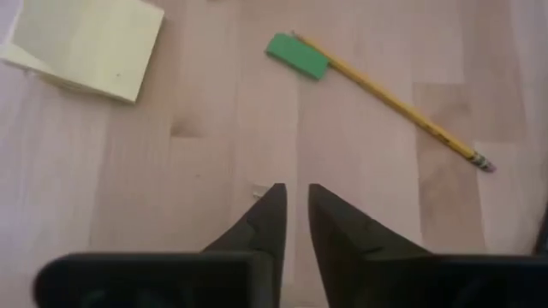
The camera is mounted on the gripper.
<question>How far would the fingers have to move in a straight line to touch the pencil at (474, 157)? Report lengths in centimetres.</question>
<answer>17.4</answer>
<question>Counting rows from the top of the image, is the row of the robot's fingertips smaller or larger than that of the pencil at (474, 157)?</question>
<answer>larger</answer>
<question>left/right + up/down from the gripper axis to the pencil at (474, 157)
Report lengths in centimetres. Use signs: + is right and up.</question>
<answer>14.2, -2.2</answer>
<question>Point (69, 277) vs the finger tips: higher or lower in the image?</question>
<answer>lower</answer>
